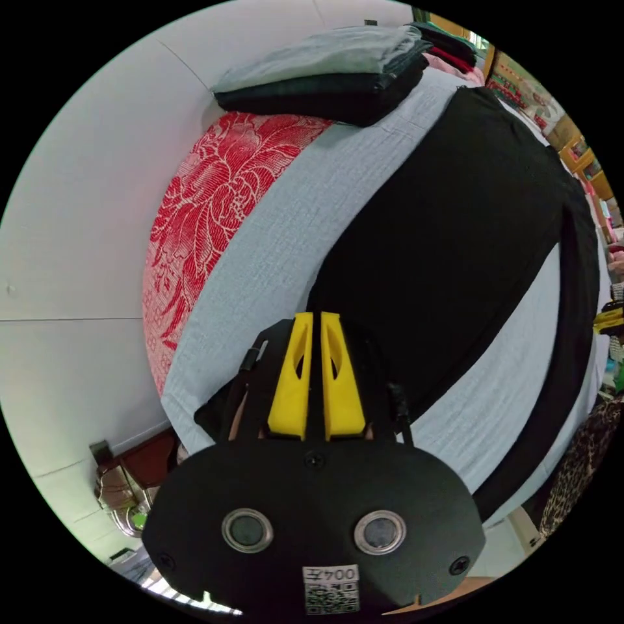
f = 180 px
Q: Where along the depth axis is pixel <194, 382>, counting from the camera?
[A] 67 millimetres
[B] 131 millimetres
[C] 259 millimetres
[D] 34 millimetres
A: [C] 259 millimetres
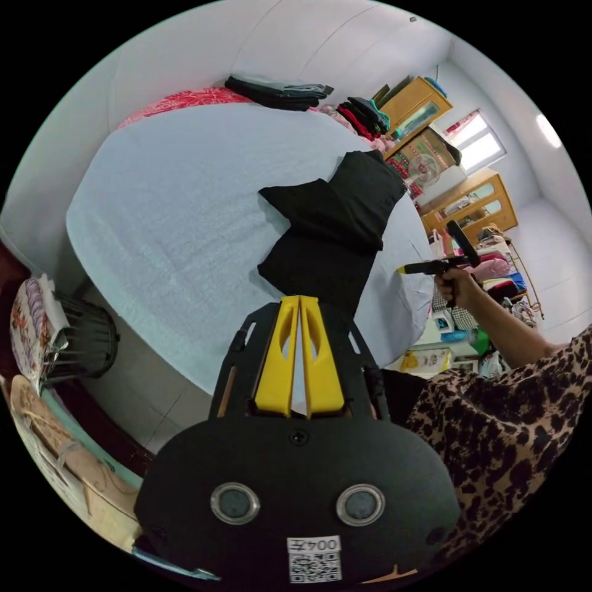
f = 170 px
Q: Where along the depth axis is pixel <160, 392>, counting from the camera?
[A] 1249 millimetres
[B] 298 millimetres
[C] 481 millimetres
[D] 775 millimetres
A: [D] 775 millimetres
